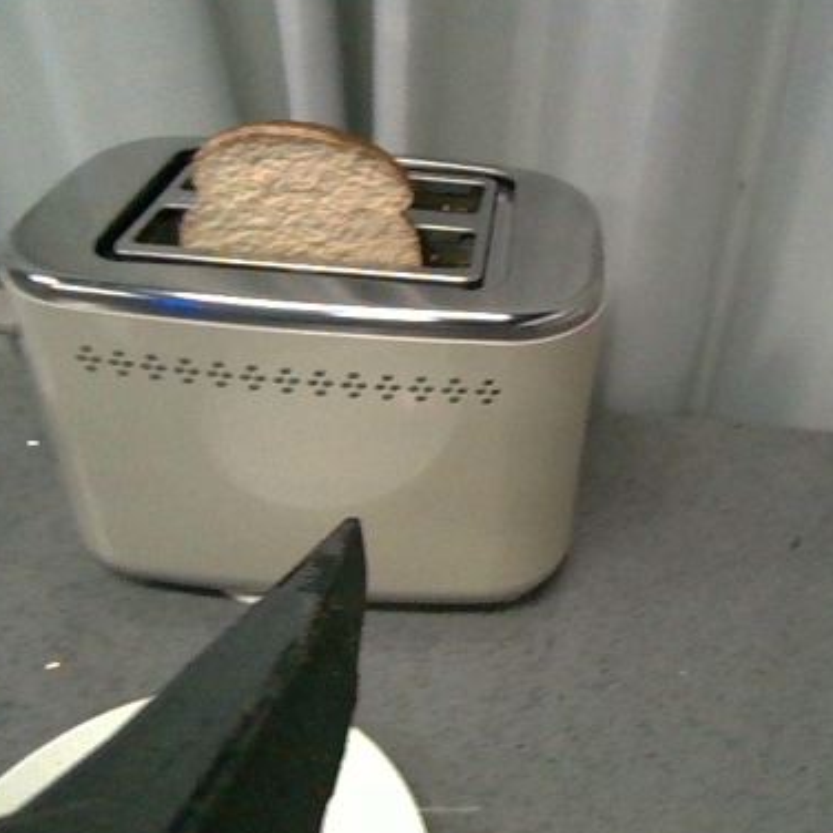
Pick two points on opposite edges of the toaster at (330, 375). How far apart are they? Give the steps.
Physical size: about 23.6 cm
Edge pixels: (22, 349), (590, 397)
Apparent size = sqrt((590 - 22)^2 + (397 - 349)^2) = 570 px
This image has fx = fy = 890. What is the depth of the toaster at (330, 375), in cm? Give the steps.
Depth = focal length * physical size / apparent size = 890 * 23.6 / 570 = 36.8 cm
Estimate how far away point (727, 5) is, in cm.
48.0
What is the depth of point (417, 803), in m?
0.36
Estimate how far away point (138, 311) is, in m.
0.34
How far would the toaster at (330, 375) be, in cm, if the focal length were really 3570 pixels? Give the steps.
Depth = focal length * physical size / apparent size = 3570 * 23.6 / 570 = 147.8 cm
